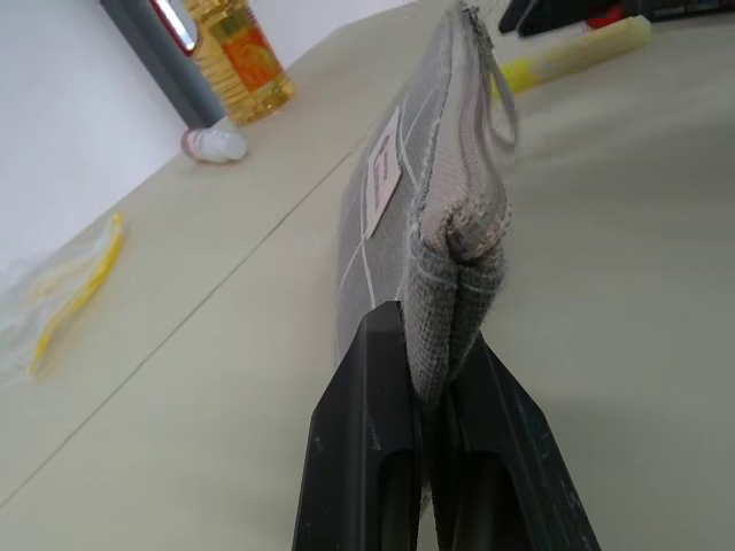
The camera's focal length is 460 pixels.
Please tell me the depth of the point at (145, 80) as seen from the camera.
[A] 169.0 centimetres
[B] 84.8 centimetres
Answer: B
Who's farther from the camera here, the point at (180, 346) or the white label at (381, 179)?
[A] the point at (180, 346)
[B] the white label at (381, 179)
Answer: A
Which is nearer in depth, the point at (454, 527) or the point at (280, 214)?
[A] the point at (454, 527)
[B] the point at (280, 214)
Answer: A
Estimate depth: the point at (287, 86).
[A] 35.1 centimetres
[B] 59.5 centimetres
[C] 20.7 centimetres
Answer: B
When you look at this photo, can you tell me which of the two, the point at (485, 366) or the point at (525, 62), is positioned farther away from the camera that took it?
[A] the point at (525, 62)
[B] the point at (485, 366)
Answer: A
